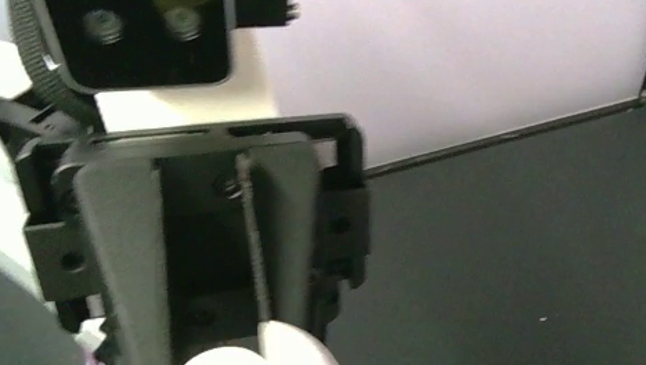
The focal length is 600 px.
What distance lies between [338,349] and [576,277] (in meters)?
0.268

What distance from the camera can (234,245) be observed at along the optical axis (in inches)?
7.30

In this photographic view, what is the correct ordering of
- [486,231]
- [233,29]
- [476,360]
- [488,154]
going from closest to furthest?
[233,29], [476,360], [486,231], [488,154]

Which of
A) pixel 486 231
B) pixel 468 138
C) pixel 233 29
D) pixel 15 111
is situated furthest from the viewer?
pixel 468 138

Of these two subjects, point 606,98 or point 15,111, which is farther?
point 606,98

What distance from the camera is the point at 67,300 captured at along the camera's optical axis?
19.2 centimetres

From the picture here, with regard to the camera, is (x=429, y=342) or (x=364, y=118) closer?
(x=429, y=342)

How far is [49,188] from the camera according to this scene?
0.182 meters

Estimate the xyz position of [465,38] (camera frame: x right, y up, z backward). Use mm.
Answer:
(188, 190, -771)

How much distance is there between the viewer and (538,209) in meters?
0.706

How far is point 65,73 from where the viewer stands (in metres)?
0.155

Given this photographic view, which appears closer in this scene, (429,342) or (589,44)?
(429,342)

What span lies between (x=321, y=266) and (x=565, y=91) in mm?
805

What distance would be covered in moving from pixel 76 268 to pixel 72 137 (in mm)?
38

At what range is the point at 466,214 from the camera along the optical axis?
71.2 centimetres

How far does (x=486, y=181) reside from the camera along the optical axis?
29.69 inches

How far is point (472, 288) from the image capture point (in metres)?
0.628

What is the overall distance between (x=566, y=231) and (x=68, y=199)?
2.012ft

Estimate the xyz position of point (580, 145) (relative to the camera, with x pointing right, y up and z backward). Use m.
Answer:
(0.355, 0.051, -0.785)

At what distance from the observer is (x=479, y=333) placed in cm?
58.3

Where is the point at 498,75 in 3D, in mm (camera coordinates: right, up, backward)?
(251, 153, -829)

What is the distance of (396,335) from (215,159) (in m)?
0.466

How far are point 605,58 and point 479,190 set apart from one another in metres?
0.326
